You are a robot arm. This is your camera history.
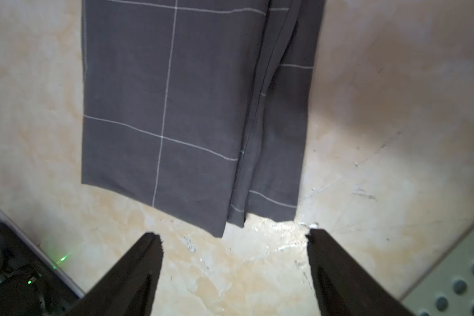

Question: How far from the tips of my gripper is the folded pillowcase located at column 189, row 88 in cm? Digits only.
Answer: 11.5

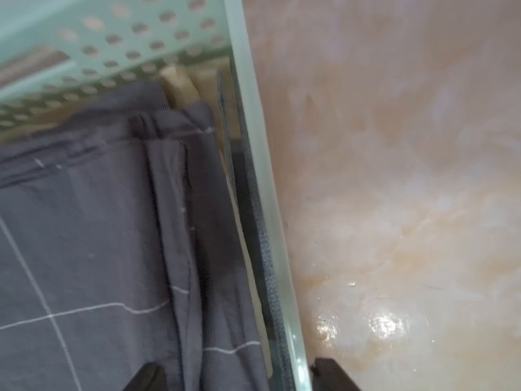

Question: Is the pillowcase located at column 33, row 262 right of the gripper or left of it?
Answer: left

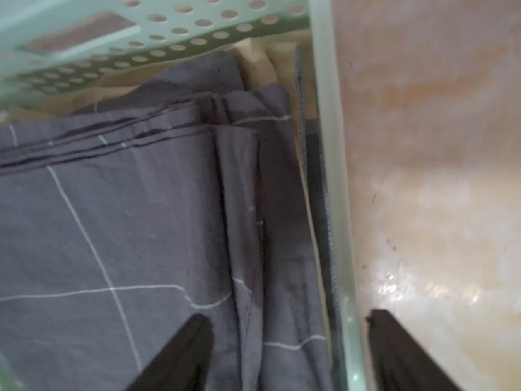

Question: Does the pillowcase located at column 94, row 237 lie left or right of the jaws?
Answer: left

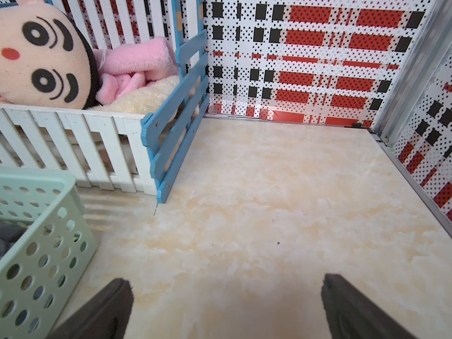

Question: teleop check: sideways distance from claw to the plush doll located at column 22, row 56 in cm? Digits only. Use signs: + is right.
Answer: -20.5

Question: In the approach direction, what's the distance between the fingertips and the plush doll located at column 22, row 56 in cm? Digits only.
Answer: 17.5

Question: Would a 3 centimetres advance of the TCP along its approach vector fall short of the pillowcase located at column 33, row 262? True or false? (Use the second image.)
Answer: True

